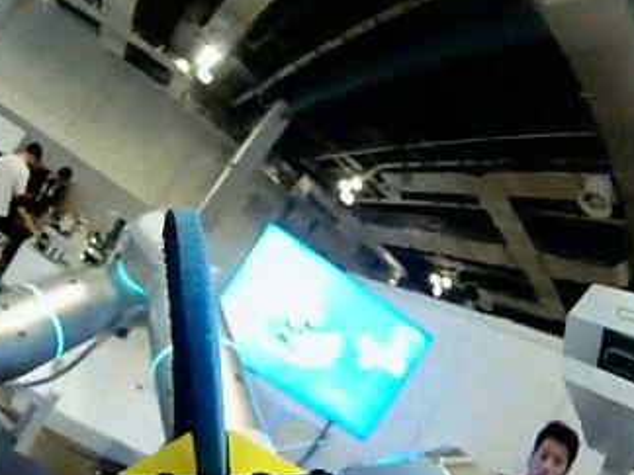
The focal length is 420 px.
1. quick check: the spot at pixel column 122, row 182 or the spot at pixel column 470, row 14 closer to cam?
The spot at pixel column 470, row 14
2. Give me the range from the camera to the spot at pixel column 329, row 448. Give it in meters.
Around 3.21 metres
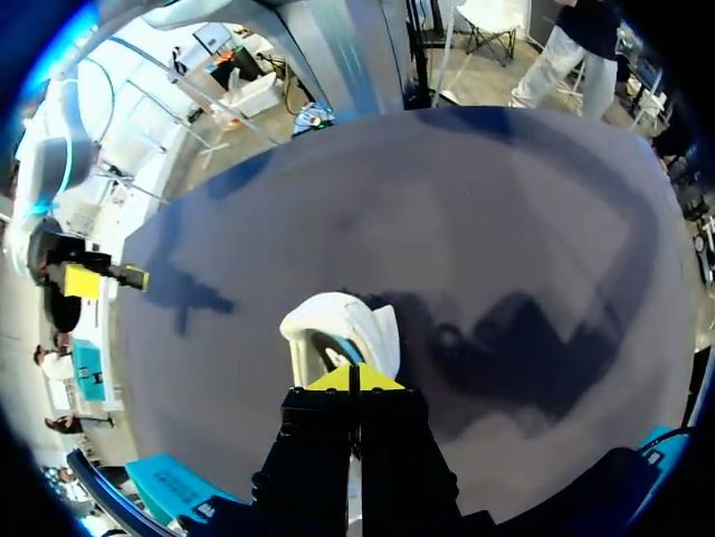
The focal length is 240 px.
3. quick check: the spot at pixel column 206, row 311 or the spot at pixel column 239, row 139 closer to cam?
The spot at pixel column 206, row 311
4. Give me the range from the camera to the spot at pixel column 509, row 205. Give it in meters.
Around 0.24 metres
